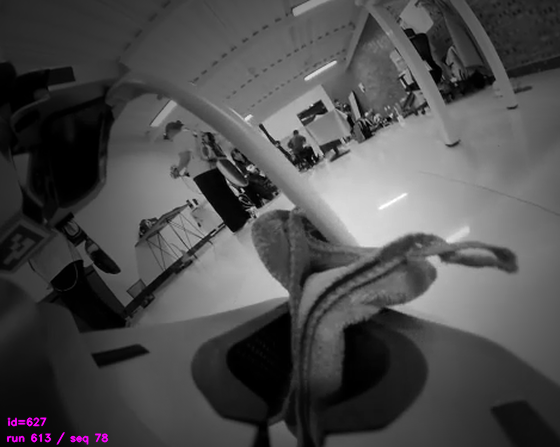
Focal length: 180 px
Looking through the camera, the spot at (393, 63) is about 2.5 meters away.
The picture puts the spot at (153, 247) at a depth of 2.8 meters.
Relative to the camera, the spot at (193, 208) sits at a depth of 4.0 meters.
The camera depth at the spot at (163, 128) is 3.8 meters.
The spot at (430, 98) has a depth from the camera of 0.5 meters.
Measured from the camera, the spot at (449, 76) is 1.2 meters away.
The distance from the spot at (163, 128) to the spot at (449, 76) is 5.6 meters.
